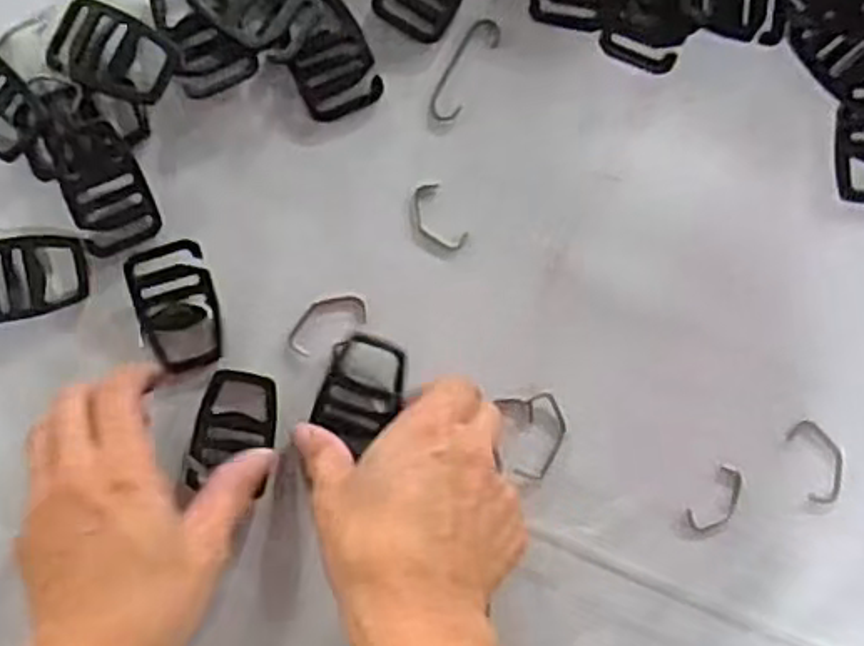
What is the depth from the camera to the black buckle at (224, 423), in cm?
44.2
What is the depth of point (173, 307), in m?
0.435
